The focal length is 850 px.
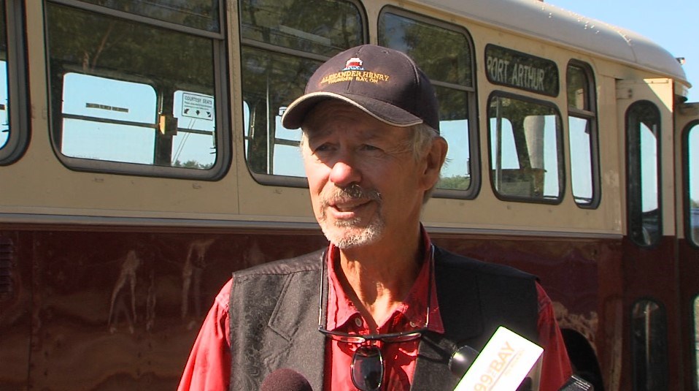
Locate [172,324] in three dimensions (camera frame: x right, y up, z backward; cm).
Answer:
(-70, -51, -334)

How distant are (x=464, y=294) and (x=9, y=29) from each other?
2.01 meters

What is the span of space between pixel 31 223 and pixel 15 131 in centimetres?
34

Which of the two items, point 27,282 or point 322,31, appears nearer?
point 27,282

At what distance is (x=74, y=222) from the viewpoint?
9.96 ft

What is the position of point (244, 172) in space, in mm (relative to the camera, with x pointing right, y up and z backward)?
(-460, 99, -3689)

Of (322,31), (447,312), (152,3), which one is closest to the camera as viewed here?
(447,312)

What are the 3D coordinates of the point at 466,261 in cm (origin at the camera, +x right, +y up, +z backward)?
(27, -15, -197)

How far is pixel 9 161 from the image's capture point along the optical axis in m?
2.94

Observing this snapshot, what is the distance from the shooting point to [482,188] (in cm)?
495

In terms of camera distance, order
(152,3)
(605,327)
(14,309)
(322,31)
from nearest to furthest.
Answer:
(14,309), (152,3), (322,31), (605,327)

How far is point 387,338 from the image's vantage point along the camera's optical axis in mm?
1795

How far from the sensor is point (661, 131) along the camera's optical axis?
19.7 feet

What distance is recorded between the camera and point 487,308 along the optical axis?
6.02 feet

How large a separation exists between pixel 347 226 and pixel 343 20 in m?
2.53

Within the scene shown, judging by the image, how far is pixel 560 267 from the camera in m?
5.38

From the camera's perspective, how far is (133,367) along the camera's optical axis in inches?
127

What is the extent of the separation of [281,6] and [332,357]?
246 centimetres

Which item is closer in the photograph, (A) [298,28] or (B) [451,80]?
(A) [298,28]

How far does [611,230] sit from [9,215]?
419 cm

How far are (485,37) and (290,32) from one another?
1561 mm

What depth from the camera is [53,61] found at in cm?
312

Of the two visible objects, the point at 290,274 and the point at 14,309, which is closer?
the point at 290,274
